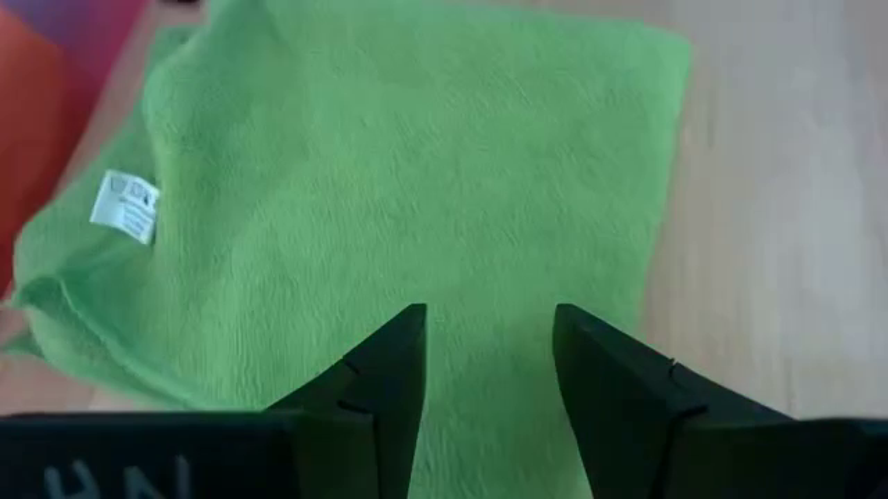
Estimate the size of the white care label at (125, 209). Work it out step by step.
Physical span ≈ 2.0 cm
Endpoints: (119, 229), (136, 178)
Span in the image = √((136 − 119)² + (229 − 178)²) = 54 px
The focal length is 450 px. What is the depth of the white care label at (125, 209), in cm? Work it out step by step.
Distance from the camera = focal length × physical span ÷ span in the image = 450 × 2.0 ÷ 54 = 16.7 cm
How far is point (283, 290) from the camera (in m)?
0.15
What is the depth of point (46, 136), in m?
0.20
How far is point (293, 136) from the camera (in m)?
0.17
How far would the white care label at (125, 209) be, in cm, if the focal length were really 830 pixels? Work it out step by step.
Distance from the camera = focal length × physical span ÷ span in the image = 830 × 2.0 ÷ 54 = 30.7 cm
